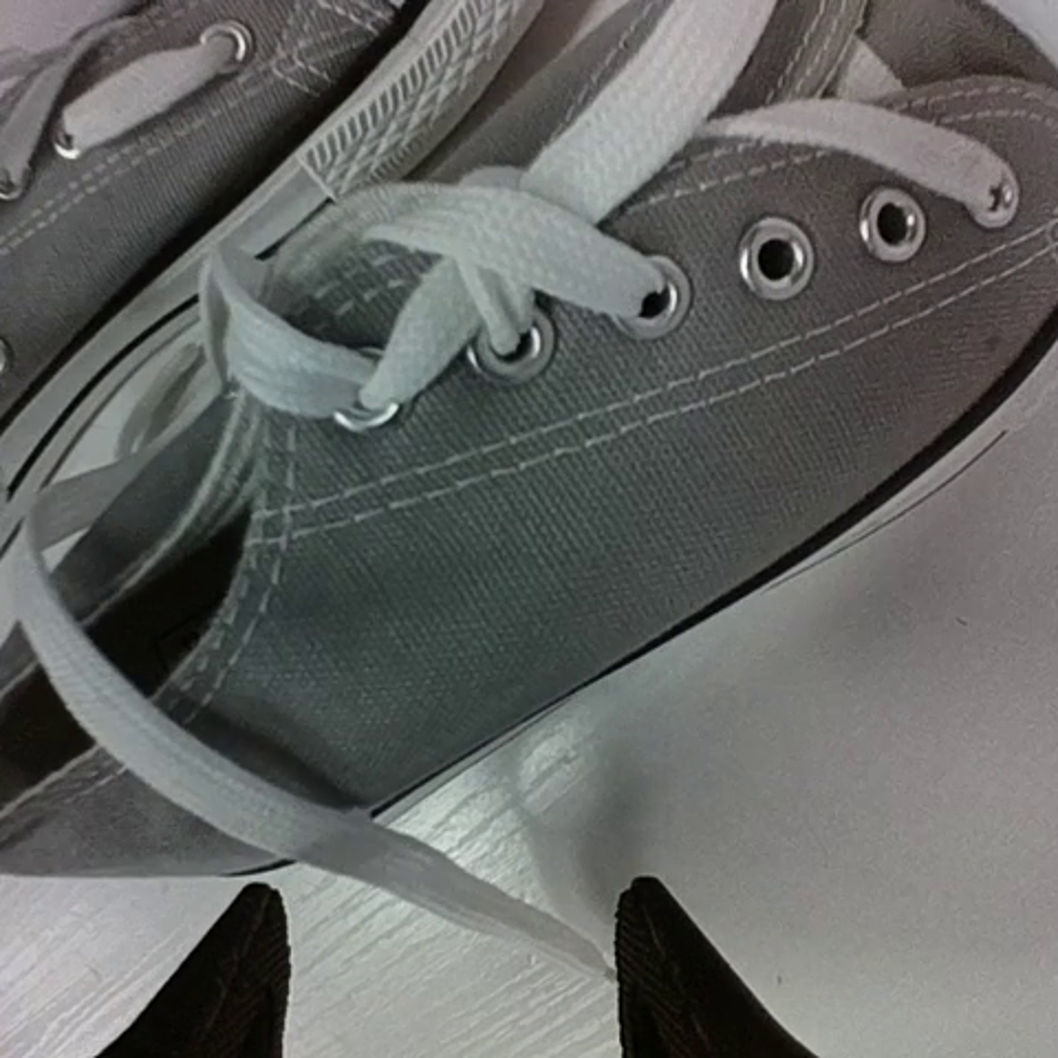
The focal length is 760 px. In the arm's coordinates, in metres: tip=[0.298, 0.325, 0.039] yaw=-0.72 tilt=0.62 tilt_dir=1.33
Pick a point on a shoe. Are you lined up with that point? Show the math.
Shoe: at (184, 126)
Going straight down, the gripper lands at: (534, 825)
Offset right in the picture ≈ -0.049 m
Offset up in the picture ≈ 0.122 m
Picture right, in the arm's axes = (cos(yaw), sin(yaw)) = (cos(-0.72), sin(-0.72)) = (0.752, -0.659)
Picture up, in the arm's axes = (-sin(yaw), cos(yaw)) = (0.659, 0.752)
Move = offset right * picture right + offset up * picture up = -0.049 * (0.752, -0.659) + 0.122 * (0.659, 0.752) = (0.044, 0.124) m
New position = tip + move = (0.298, 0.325) + (0.044, 0.124) = (0.342, 0.449) m
Length of the move = sqrt(0.044^2 + 0.124^2) = 0.132 m
Lined up (within 0.02 m)? 0.132 >= 0.02, so no
